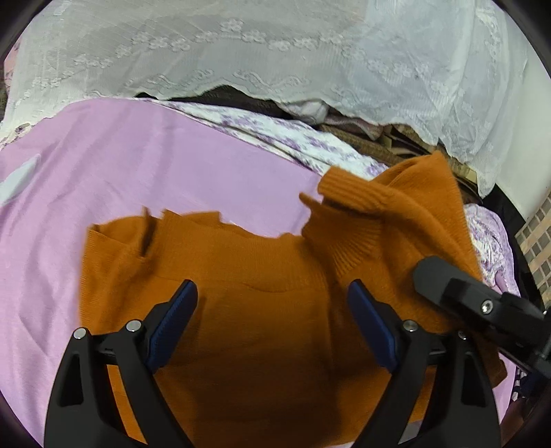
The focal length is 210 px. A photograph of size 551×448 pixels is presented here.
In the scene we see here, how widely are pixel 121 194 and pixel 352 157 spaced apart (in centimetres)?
36.2

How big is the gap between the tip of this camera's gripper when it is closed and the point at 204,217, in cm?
9.0

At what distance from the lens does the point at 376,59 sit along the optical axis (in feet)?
1.068

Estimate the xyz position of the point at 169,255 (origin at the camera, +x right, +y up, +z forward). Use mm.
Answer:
(-78, -21, 144)

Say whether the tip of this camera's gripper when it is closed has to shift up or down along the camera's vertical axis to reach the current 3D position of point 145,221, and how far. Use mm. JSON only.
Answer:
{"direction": "up", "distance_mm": 39}

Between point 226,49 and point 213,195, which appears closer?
point 213,195

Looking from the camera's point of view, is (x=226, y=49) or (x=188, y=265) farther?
(x=226, y=49)

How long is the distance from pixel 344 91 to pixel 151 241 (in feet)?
1.599

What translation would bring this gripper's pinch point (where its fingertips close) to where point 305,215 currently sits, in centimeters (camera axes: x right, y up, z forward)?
(3.7, 4.8, 11.4)

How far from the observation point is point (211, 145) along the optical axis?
29.0 centimetres

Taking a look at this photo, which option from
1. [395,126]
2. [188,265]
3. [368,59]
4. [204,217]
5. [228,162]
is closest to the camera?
[188,265]

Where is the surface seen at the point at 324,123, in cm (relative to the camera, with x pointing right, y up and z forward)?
(12.8, 26.0, 48.2)

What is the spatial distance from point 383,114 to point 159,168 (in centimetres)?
49.2

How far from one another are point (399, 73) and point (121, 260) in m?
0.589

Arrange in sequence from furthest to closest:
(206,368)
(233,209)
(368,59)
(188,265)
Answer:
(368,59) > (233,209) > (188,265) > (206,368)

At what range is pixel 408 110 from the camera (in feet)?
1.264

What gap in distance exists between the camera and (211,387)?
96 millimetres

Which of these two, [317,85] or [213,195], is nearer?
[213,195]

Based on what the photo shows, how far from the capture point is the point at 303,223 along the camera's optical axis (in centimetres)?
23.6

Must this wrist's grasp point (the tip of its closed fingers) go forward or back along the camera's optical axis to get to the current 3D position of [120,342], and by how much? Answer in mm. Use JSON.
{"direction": "back", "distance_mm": 75}

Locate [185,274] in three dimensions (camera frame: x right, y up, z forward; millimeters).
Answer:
(-63, -34, 139)

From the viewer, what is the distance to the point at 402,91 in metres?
0.360

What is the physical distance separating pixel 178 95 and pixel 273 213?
441mm

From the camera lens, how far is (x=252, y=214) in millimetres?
226

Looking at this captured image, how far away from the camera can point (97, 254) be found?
4.63 inches

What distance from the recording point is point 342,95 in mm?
408

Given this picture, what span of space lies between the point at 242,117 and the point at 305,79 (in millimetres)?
183
